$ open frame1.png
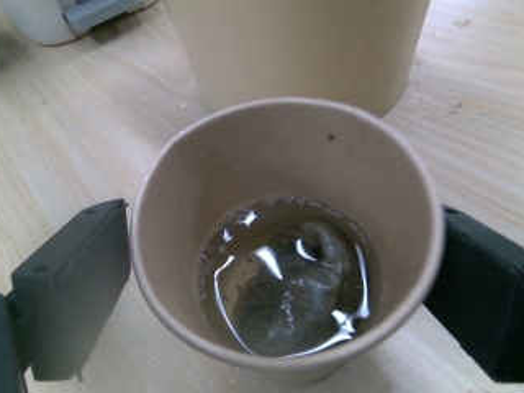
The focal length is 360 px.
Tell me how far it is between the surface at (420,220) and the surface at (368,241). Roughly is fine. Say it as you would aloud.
three centimetres

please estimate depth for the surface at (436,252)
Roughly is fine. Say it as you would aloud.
seven centimetres

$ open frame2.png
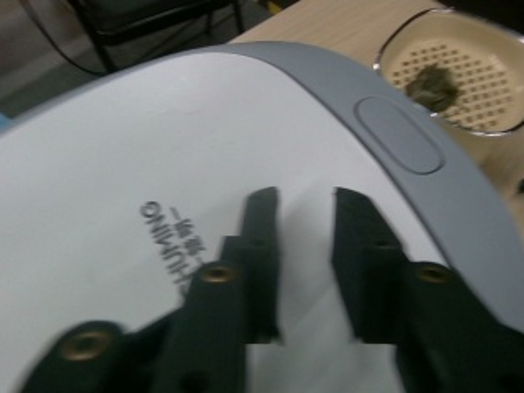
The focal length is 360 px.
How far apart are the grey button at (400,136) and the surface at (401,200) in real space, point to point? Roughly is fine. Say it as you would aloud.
three centimetres

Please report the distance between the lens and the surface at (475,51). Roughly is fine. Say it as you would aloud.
thirty-six centimetres

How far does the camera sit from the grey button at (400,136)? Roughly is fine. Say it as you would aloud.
thirteen centimetres

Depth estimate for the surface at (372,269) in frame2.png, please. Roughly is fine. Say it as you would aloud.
seven centimetres

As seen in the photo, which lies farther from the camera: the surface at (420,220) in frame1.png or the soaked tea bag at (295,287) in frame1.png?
the soaked tea bag at (295,287) in frame1.png

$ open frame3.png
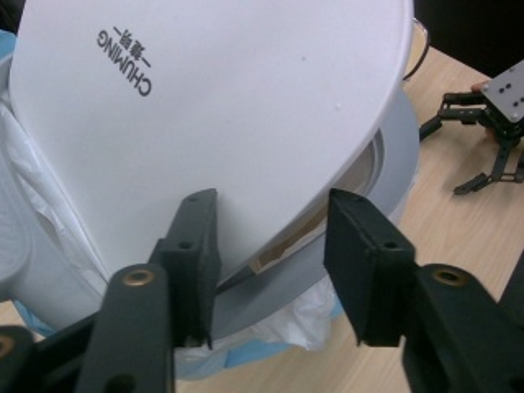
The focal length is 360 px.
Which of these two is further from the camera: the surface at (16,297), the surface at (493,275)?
the surface at (493,275)

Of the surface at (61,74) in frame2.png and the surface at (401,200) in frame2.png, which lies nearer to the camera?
the surface at (401,200) in frame2.png

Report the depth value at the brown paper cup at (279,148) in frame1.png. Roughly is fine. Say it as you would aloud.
twelve centimetres

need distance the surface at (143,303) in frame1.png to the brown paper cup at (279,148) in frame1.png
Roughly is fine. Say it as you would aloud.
ten centimetres

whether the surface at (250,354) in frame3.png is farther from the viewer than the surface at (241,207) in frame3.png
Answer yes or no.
yes

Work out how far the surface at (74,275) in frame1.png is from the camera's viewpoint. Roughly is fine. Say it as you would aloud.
seven centimetres

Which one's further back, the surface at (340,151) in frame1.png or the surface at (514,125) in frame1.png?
the surface at (514,125) in frame1.png

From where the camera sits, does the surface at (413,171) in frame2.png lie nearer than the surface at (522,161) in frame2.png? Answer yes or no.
yes

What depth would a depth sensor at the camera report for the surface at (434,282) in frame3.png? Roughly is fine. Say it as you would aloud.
seven centimetres

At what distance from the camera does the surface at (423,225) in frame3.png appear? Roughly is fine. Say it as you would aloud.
forty-four centimetres

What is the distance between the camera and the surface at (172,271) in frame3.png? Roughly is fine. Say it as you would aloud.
seven centimetres

